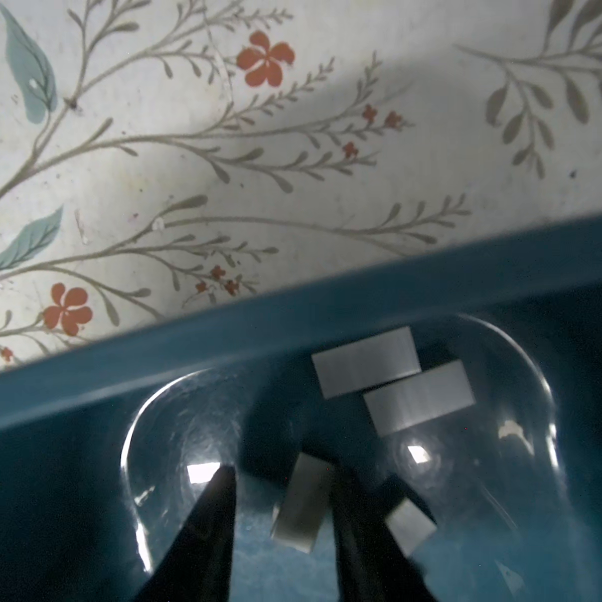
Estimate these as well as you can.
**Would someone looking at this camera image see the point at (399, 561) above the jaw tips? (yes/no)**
No.

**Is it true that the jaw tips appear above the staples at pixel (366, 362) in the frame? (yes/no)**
No.

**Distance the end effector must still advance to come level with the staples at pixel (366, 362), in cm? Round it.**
Roughly 1 cm ahead of the tips.

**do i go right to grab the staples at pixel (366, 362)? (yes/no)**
yes

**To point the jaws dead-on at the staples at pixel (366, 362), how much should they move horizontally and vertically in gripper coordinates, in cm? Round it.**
Go 2 cm to the right and 3 cm up.

